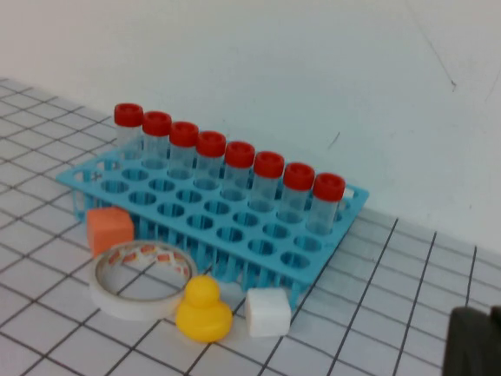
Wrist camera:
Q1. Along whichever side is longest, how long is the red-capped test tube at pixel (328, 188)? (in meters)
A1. 0.057

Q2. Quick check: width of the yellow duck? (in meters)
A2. 0.041

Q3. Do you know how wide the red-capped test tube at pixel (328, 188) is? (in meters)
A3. 0.021

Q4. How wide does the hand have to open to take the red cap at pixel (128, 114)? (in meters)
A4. 0.026

